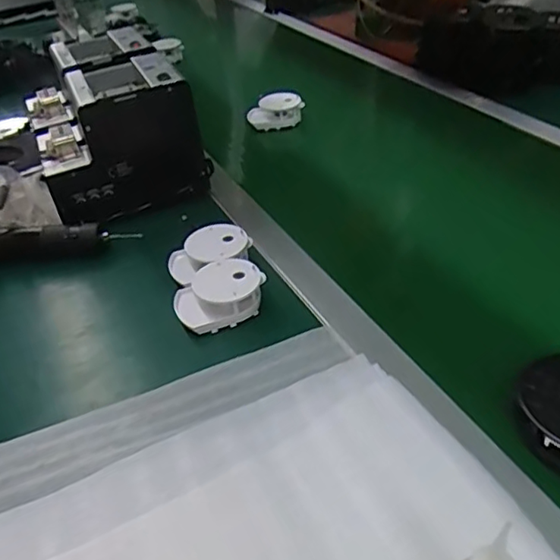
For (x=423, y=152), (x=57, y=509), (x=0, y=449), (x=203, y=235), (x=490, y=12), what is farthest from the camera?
(x=423, y=152)

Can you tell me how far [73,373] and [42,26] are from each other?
1.339 m

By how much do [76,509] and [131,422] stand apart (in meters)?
0.079

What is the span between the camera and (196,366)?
50.8 cm

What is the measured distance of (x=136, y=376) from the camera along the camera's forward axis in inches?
19.90

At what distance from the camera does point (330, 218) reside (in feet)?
5.073

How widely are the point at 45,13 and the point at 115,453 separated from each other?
57.07 inches

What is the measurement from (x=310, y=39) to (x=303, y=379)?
3.724 feet

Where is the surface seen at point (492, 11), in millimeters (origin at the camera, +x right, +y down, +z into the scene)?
(341, -432, 948)

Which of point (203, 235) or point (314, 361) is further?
point (203, 235)

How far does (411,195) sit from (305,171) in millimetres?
278

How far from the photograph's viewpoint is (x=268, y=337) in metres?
0.527

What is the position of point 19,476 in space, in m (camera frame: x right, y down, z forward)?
(-0.188, 0.142, 0.424)

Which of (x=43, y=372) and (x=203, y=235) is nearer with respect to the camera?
(x=43, y=372)

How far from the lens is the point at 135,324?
1.822 feet

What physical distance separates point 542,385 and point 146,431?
0.296 meters

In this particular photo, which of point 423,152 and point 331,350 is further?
point 423,152

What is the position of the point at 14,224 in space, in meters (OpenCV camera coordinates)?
(-0.304, -0.064, 0.674)

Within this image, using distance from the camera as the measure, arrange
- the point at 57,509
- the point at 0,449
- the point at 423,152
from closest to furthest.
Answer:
1. the point at 57,509
2. the point at 0,449
3. the point at 423,152

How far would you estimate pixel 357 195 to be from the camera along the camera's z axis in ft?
4.891

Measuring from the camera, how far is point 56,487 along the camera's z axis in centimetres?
41.4

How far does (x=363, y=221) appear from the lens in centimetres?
154.5

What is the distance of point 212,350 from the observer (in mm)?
526
